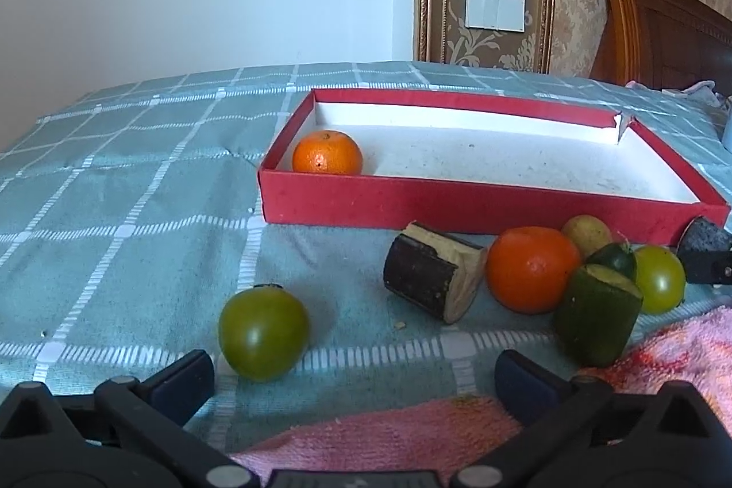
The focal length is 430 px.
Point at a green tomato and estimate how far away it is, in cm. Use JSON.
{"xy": [264, 335], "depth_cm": 14.0}
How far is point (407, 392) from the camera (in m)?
0.15
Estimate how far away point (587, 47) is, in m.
1.03
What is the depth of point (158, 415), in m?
0.08
